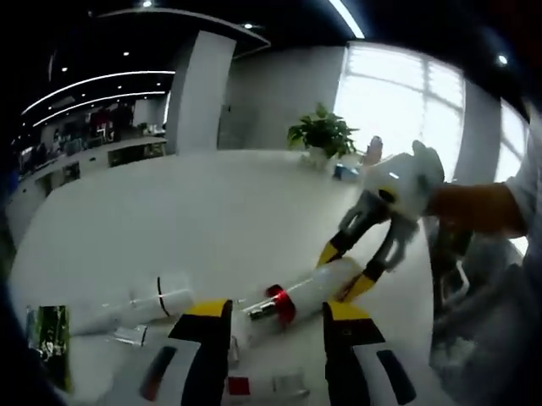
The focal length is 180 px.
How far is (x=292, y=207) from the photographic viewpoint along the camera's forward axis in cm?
43.6

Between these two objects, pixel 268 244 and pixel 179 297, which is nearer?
pixel 179 297

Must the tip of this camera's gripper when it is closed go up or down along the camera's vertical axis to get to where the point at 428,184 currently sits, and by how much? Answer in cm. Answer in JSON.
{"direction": "up", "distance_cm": 8.4}

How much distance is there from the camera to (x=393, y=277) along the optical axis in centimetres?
25.4

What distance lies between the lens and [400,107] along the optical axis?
1407mm

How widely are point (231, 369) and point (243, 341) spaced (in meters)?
0.03

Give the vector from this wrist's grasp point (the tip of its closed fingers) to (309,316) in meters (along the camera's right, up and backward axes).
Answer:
(0.037, -0.059, -0.056)

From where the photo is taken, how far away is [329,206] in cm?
48.1

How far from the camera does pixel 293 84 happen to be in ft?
6.59

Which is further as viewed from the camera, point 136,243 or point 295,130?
point 295,130

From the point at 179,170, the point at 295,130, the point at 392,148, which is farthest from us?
the point at 392,148

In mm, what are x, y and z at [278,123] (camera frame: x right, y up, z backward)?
(-8, 1415, -2366)

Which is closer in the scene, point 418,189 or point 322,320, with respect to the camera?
point 418,189

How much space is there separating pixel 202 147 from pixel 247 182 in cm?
233.4

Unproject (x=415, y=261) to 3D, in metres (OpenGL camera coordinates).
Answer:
(0.298, -0.091, -0.300)

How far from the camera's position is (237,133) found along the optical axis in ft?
9.48

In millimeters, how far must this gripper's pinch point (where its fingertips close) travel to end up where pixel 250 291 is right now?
92

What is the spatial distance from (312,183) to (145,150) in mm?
2975

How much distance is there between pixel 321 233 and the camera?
35.1cm

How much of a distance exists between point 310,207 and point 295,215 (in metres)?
0.07

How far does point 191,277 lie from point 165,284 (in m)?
0.05

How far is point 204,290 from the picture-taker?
18.8cm

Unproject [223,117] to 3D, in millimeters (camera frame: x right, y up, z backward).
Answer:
(-1089, 2017, -2970)

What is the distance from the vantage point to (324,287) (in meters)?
0.18

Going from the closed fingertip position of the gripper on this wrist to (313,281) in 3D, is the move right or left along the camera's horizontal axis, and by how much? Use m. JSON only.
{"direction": "right", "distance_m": 0.039}

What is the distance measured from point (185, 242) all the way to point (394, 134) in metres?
2.25

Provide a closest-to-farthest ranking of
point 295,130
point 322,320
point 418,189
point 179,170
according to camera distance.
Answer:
point 418,189, point 322,320, point 179,170, point 295,130
